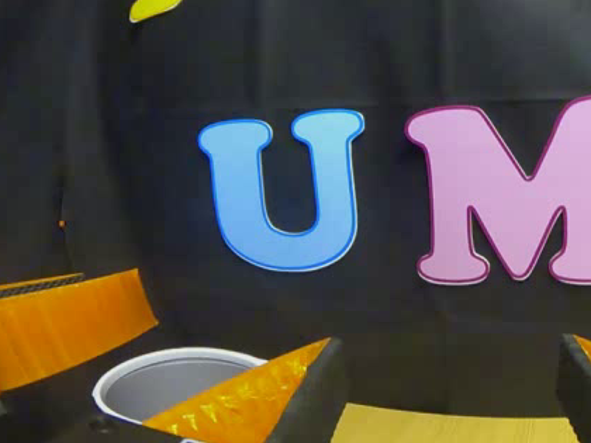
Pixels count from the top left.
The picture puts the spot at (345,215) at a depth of 0.628 m.
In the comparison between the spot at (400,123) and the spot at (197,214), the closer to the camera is the spot at (400,123).
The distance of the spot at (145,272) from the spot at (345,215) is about 0.467 m.
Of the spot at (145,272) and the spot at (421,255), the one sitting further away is the spot at (145,272).
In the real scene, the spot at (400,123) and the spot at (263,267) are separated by 0.343 m, point to point.
